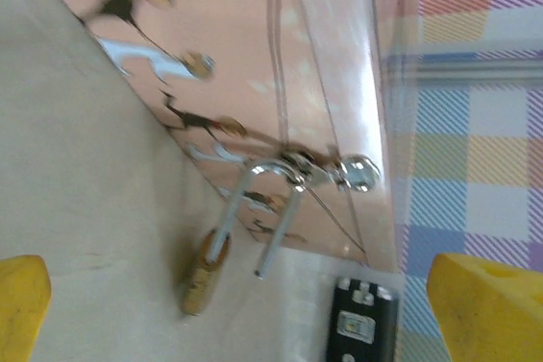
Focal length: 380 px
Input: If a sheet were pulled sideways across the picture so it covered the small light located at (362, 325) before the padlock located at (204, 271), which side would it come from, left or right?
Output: right
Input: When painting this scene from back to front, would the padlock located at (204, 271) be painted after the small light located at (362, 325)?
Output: yes
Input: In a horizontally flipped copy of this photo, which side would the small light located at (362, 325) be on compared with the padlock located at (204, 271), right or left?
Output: left
